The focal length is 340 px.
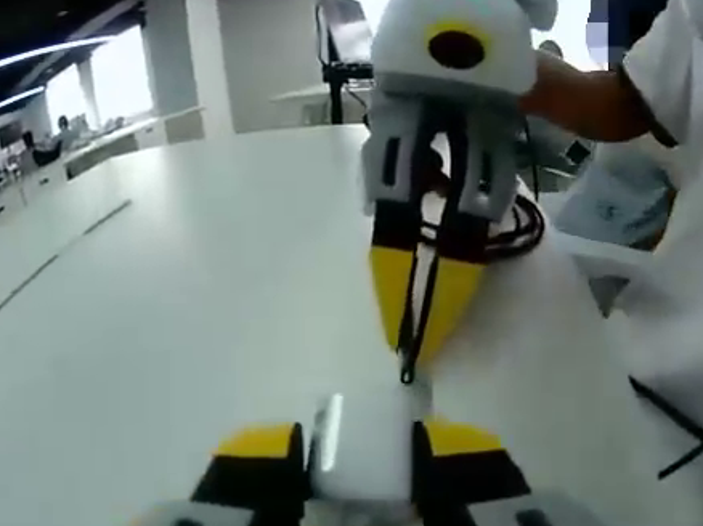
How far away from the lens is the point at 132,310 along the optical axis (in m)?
0.223

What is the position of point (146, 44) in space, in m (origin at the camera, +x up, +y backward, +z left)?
(3.313, -3.597, 3.085)

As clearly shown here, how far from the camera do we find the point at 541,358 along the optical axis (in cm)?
16.1

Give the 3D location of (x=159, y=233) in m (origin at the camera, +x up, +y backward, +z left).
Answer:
(0.034, -0.338, 0.216)

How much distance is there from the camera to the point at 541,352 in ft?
0.540

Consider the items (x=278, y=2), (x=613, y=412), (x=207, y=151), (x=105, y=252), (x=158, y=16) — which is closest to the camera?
(x=613, y=412)

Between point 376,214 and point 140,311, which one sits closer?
point 376,214

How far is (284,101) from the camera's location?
2.077m

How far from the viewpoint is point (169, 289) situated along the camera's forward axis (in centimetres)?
24.4

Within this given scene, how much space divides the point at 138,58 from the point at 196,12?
57.72 inches

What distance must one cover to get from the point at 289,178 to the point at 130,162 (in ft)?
2.142

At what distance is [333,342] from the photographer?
0.189 metres

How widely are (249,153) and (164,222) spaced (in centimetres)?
28.8

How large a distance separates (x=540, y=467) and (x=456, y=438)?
6.4 centimetres

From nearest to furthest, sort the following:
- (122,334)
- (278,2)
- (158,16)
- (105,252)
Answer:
1. (122,334)
2. (105,252)
3. (158,16)
4. (278,2)

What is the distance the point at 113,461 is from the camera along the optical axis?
4.66 inches

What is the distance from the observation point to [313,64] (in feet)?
14.252

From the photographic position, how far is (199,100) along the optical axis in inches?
146.41

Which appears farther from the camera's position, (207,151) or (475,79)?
(207,151)

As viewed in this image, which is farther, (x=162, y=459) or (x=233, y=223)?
(x=233, y=223)

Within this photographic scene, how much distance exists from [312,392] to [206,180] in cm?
42.9

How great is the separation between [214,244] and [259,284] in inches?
3.61

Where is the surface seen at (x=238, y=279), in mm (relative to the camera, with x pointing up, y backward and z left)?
(-13, -248, 86)
